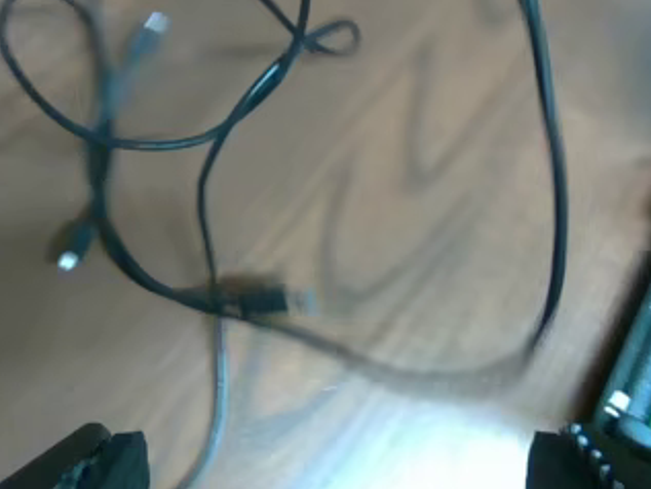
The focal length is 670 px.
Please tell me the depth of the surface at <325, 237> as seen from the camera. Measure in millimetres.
423 millimeters
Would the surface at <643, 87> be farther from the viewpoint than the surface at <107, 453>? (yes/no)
Yes
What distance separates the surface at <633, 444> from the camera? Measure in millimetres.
378 millimeters
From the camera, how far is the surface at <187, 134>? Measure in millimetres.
432 millimeters
